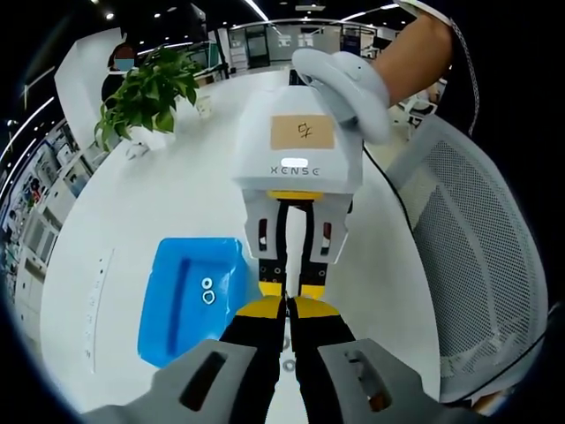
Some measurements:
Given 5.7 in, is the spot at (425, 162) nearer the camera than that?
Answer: Nope.
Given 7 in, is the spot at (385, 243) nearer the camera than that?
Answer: Nope.
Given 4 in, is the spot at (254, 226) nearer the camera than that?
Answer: Nope.
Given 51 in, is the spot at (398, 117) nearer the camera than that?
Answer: Nope.
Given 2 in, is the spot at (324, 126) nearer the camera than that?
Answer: Nope.
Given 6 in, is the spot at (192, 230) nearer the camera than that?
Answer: Nope.
